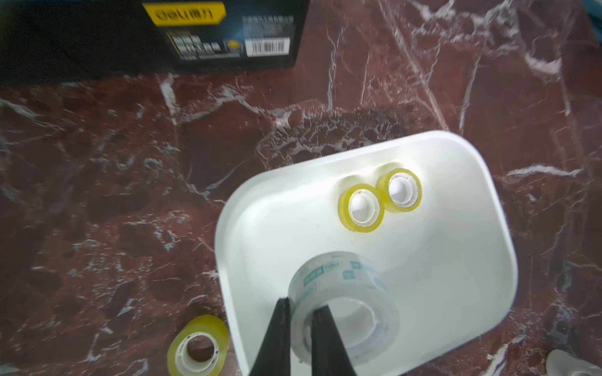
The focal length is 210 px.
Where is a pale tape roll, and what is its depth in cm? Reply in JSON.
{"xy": [345, 286], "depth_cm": 8.0}
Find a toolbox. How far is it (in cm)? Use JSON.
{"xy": [81, 39], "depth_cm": 16.2}
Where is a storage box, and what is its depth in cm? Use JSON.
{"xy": [456, 260], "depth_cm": 23.6}
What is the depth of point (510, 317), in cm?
25.4
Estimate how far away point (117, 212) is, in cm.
20.1
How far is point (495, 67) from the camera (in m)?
0.30
